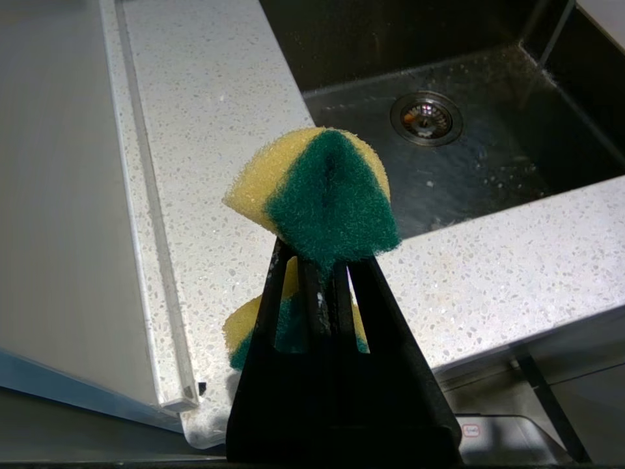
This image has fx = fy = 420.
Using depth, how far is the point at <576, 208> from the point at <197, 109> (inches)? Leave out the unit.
13.4
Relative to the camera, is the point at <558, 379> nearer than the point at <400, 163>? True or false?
False.
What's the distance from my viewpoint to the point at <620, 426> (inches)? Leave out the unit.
33.4
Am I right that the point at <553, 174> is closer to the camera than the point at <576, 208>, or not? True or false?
False.
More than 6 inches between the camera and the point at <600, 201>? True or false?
True.
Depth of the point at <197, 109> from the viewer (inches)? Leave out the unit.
15.9
